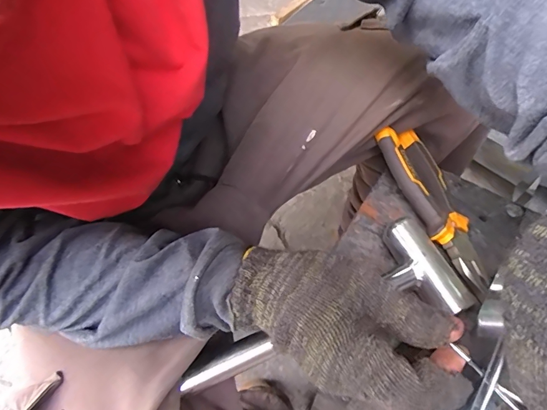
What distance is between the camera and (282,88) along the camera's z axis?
411mm

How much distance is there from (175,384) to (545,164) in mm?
276

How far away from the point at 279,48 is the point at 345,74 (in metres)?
0.08

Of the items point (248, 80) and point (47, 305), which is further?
point (248, 80)

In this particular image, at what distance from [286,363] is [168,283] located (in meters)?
0.52

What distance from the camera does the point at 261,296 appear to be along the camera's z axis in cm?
26.1

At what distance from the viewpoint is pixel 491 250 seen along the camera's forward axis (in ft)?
1.27

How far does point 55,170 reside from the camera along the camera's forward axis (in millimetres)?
230

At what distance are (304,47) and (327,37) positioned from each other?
26mm

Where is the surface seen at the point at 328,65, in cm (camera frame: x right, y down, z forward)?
(5.8, -14.6, 40.8)

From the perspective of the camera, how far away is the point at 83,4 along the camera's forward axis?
7.08 inches

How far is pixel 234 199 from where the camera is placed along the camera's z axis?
0.37 metres

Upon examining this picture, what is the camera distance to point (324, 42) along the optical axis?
414 millimetres

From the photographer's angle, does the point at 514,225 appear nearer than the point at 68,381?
No

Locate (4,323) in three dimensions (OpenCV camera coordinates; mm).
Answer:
(-196, 86, 283)

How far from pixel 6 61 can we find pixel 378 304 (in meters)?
0.23

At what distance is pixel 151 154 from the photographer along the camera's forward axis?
293mm

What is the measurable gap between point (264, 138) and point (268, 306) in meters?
0.19

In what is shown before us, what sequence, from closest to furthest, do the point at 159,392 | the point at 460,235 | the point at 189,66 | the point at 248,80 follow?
the point at 189,66
the point at 159,392
the point at 460,235
the point at 248,80

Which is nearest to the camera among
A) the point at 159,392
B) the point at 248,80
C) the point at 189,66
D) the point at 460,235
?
the point at 189,66

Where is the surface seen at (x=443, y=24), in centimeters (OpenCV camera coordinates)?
(10.3, -11.0, 23.6)

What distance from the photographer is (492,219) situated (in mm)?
405

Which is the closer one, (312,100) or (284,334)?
(284,334)
